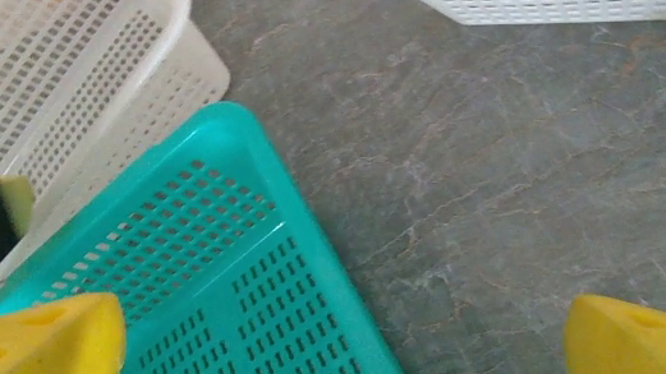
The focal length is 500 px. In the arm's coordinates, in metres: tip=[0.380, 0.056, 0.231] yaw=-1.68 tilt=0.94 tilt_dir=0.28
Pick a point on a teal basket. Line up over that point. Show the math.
Teal basket: pixel (256, 344)
Where the gripper would land: (530, 327)
Gap right in the image ≈ -0.177 m
Gap up in the image ≈ -0.008 m
Image right, in the arm's axes = (cos(yaw), sin(yaw)) = (cos(-1.68), sin(-1.68)) = (-0.109, -0.994)
Image up, in the arm's axes = (-sin(yaw), cos(yaw)) = (0.994, -0.109)
Move = gap right × image right + gap up × image up = -0.177 × (-0.109, -0.994) + (-0.008) × (0.994, -0.109) = (0.011, 0.177) m
New position = tip + move = (0.380, 0.056) + (0.011, 0.177) = (0.391, 0.233) m
Distance to move = √(0.011² + 0.177²) = 0.177 m
Already lined up (within 0.02 m)? 0.177 ≥ 0.02, so no
